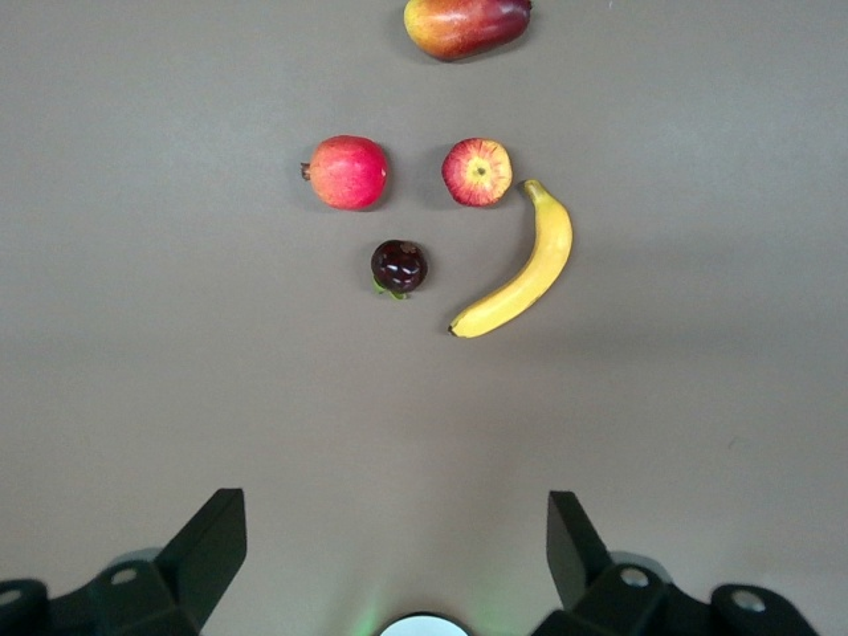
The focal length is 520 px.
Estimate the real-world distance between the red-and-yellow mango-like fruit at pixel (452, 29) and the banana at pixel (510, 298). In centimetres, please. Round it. 27 cm.
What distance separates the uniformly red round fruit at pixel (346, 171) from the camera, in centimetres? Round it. 51 cm.
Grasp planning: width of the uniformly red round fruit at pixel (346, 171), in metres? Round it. 0.08 m.
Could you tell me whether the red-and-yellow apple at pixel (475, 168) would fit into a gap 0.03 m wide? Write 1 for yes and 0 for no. 0
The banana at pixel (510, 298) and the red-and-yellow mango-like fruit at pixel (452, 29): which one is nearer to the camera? The red-and-yellow mango-like fruit.
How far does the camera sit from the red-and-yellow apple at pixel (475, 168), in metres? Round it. 0.51 m.
